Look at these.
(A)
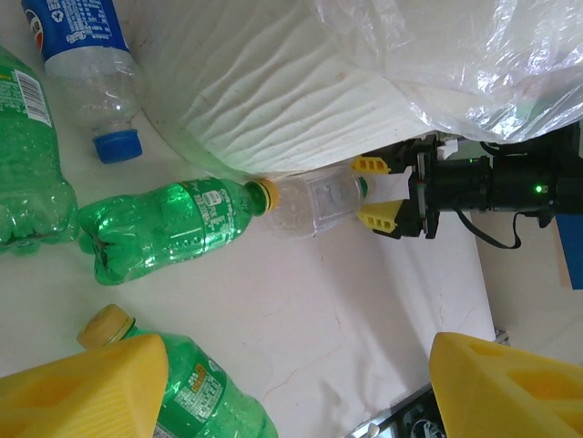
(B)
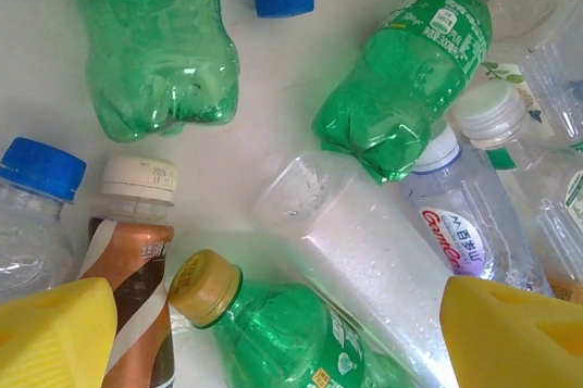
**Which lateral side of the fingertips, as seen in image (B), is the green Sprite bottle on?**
Right.

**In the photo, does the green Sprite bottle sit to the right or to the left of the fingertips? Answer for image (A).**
Left.

